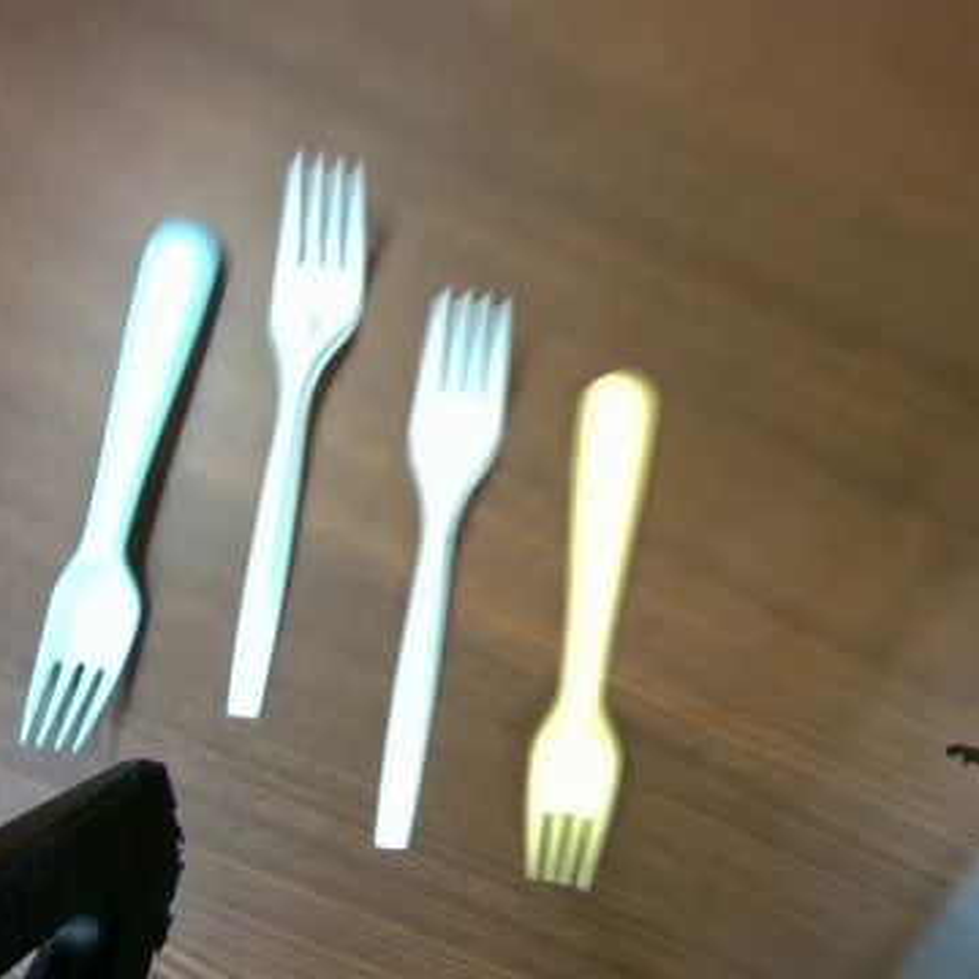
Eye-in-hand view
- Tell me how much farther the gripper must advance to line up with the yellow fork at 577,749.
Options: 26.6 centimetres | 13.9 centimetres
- 13.9 centimetres
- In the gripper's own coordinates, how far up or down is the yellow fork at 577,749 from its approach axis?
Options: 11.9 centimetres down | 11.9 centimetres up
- 11.9 centimetres down
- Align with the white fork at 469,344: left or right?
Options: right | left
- left
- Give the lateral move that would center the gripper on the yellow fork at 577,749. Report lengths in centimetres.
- 0.7 centimetres left
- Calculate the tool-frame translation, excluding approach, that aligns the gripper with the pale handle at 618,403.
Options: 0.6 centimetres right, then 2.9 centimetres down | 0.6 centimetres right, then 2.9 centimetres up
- 0.6 centimetres right, then 2.9 centimetres down
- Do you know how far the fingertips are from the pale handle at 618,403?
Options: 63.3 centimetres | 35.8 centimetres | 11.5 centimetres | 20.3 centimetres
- 20.3 centimetres
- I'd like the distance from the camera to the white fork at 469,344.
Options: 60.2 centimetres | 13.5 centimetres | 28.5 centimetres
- 28.5 centimetres
